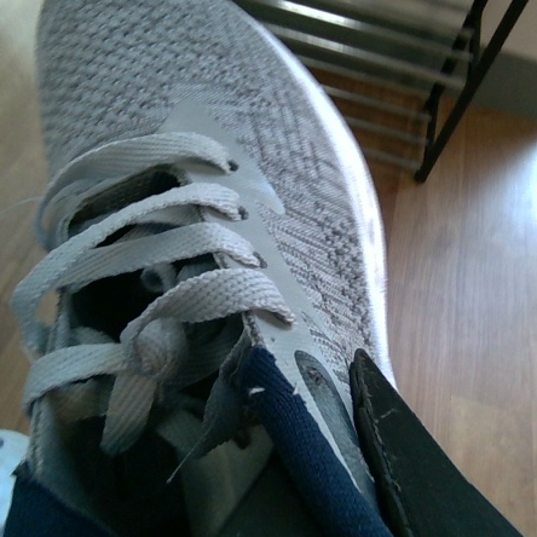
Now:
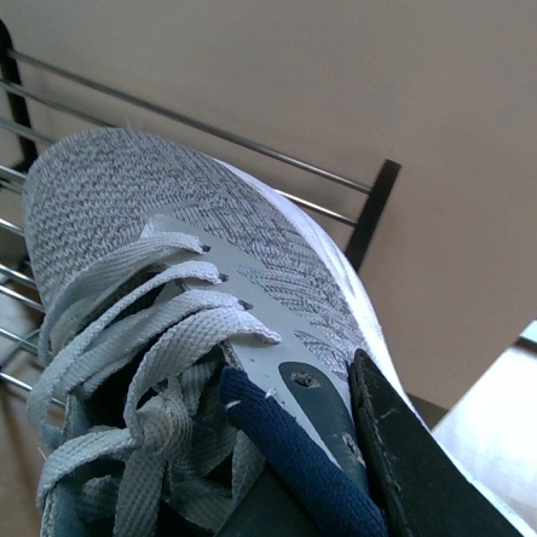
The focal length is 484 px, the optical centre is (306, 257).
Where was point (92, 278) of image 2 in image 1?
moved
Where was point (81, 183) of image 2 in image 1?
moved
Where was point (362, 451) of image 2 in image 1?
on the gripper
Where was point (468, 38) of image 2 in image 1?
out of view
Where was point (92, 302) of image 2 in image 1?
moved
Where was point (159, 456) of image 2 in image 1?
moved
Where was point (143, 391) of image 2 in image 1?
on the gripper
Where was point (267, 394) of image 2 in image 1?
on the gripper
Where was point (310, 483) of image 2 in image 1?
on the gripper
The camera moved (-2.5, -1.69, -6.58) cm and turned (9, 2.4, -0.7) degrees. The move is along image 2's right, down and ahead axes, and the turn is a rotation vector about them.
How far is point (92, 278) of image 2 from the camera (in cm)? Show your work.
Same point in image 1: it moved, so can't triangulate
Depth by eye: about 12.5 cm
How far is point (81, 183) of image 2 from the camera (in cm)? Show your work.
Same point in image 1: it moved, so can't triangulate
Depth by eye: about 16.7 cm
